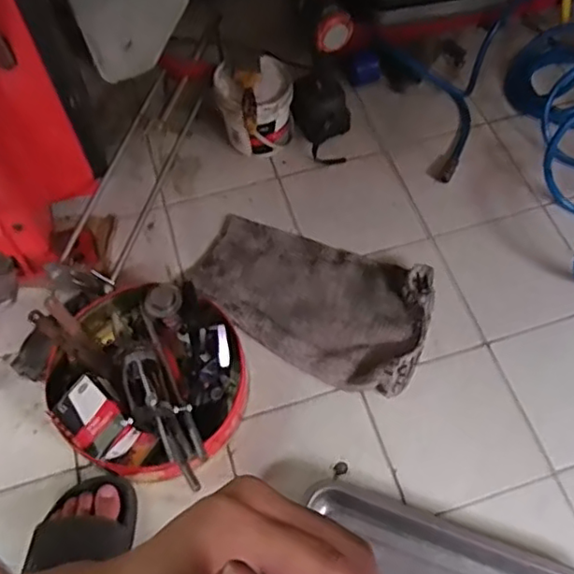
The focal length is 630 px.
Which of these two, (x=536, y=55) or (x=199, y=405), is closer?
(x=199, y=405)

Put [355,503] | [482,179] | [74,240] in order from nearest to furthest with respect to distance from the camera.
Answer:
1. [355,503]
2. [74,240]
3. [482,179]

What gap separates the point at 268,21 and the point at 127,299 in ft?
2.625

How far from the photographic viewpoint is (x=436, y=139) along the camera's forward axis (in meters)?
1.100

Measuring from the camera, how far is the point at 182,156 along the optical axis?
1118mm

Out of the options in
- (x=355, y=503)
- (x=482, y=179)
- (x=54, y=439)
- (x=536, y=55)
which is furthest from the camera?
(x=536, y=55)

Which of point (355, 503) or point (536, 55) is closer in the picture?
point (355, 503)

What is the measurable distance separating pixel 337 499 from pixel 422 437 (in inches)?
6.01

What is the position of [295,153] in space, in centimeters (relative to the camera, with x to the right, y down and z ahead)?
(1.6, -23.5, 110.6)

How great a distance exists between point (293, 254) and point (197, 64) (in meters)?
0.384

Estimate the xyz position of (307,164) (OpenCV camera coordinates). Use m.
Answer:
(0.036, -0.216, 1.101)

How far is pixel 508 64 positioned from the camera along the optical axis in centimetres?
119.1

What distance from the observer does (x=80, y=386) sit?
77.7 cm

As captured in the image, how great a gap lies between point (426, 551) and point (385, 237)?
1.555 feet

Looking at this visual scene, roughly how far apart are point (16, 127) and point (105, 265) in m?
0.236

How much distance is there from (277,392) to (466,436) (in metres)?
0.263

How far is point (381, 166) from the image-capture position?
1.081 m

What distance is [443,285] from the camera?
3.133 ft

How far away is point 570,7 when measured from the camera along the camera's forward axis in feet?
3.831

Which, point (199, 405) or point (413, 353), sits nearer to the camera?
point (199, 405)

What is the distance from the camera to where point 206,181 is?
1081mm

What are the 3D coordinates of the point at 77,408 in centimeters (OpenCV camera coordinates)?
(-25.6, 14.9, 77.2)

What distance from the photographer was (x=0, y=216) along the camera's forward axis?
2.676ft
